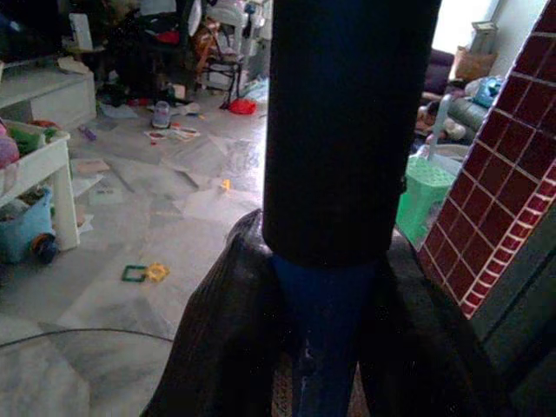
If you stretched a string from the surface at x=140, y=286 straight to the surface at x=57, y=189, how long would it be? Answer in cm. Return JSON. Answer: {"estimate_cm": 40.4}
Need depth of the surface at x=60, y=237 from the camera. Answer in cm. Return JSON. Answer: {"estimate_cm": 120.3}
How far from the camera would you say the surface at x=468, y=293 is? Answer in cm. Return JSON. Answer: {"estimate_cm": 51.3}
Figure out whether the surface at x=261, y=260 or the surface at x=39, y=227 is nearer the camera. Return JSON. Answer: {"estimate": "surface at x=261, y=260"}
